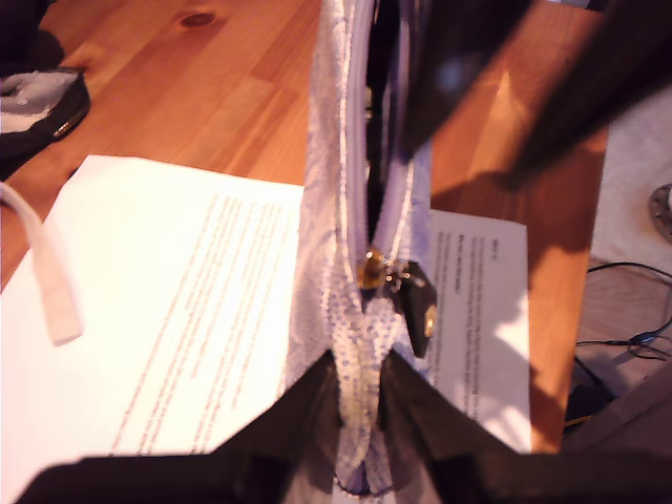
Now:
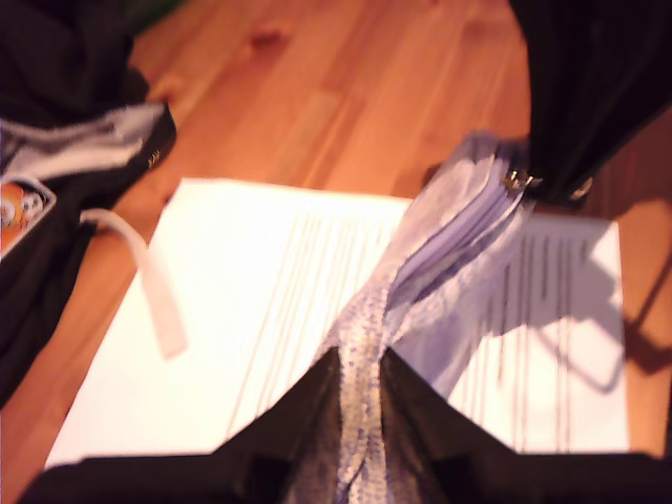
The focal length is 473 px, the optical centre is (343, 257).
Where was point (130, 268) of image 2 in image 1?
[21, 245]
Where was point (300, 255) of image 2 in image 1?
[216, 241]
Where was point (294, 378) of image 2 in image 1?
[199, 369]
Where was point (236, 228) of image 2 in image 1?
[148, 209]
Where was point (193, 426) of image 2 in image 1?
[80, 419]
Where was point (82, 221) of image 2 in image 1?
out of view
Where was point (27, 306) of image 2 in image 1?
out of view
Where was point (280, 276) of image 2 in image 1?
[193, 262]
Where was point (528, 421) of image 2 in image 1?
hidden
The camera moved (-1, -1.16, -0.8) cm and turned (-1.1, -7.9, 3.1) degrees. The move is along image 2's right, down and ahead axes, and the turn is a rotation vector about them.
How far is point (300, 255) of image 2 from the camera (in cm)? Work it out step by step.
Same point in image 1: (216, 241)
Lens distortion: small
Corrected for the turn = (216, 241) rotated by (1.1, 7.9, -3.1) degrees = (283, 237)
Shift in y = 237 - 255 = -18 px
Pixels from centre = 237 - 257 = -20 px
Depth = (focal length * move down - pixels from centre * move ahead) / shift = (473 * (-1.16) - (-20) * (-0.8)) / (-18) = (-548.68 - 16) / (-18) = -564.68 / (-18) = 31.4 cm
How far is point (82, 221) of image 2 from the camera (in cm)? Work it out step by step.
Same point in image 1: out of view, so can't triangulate
Estimated depth: about 33.5 cm
